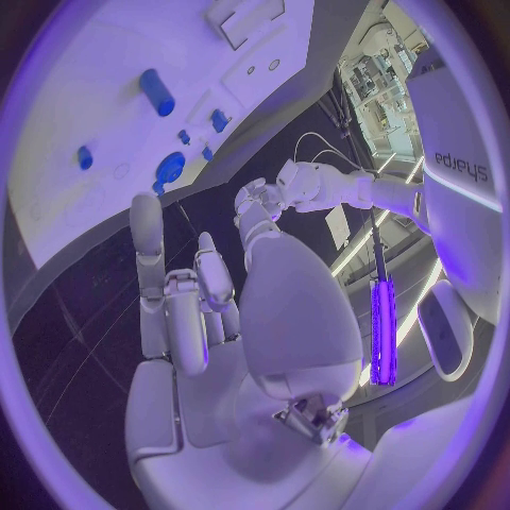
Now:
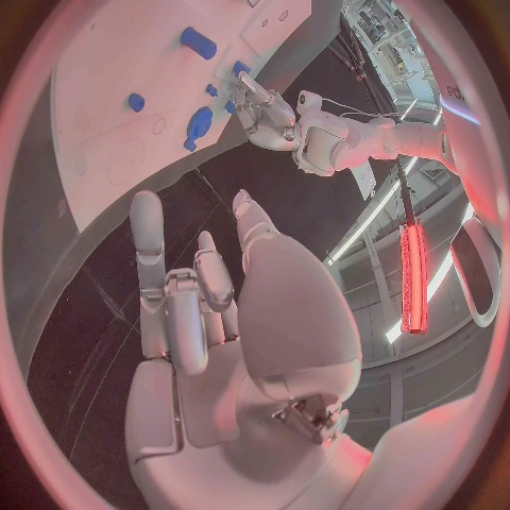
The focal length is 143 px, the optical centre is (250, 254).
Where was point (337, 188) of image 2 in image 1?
[311, 237]
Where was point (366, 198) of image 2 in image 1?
[339, 247]
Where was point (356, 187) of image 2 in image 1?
[330, 237]
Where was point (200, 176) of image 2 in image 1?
[178, 208]
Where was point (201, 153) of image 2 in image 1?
[174, 193]
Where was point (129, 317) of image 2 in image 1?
[87, 339]
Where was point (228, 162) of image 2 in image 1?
[207, 198]
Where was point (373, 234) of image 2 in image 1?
[345, 277]
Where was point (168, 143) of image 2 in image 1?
[133, 187]
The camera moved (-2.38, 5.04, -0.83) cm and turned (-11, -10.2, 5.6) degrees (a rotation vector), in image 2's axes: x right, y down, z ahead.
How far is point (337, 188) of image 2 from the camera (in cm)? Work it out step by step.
In image 1: (311, 237)
Lens distortion: too large to triangulate
Estimated depth ≈ 97.4 cm
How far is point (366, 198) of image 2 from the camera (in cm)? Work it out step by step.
In image 1: (339, 247)
Lens distortion: too large to triangulate
Estimated depth ≈ 98.3 cm
